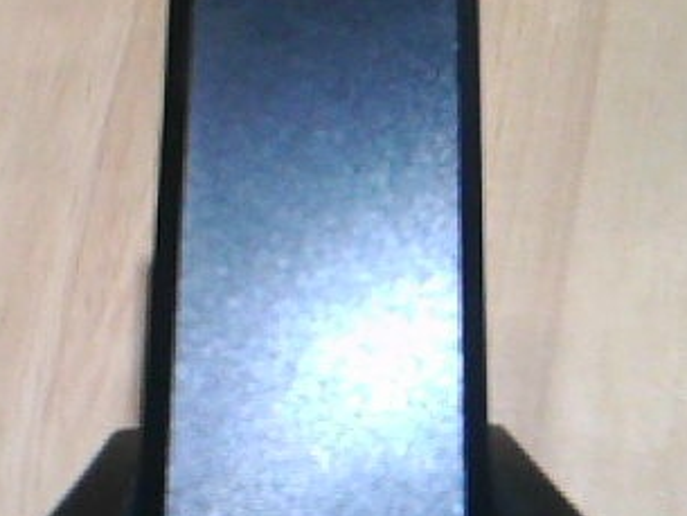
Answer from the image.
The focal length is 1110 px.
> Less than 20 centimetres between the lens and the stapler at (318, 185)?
Yes
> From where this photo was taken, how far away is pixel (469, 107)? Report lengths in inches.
Maybe 4.2 inches.
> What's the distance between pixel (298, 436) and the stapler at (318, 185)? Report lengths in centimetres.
Approximately 2.4 centimetres.
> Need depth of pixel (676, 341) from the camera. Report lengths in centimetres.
The camera is 25.4 centimetres from pixel (676, 341).
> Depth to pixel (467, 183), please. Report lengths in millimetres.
I'd estimate 104 millimetres.
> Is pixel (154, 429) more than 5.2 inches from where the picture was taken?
No
